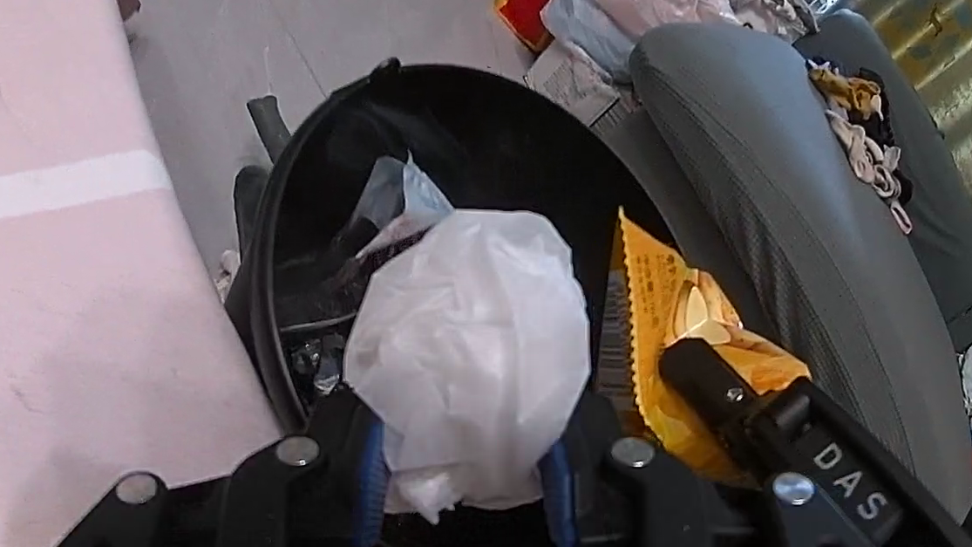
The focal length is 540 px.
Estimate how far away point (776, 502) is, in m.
0.060
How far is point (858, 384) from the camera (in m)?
0.488
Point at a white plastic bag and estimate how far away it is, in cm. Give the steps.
Position in the image: (471, 335)
Endpoints: (350, 385), (589, 337)
Span in the image = √((589 - 350)² + (385 - 337)²) = 244 px
True span ≈ 4.3 cm
Distance from the camera = focal length × true span / span in the image = 540 × 4.3 / 244 = 9.5 cm
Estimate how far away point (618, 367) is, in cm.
14.2
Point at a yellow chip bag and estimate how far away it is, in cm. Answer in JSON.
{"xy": [674, 300], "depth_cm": 17.3}
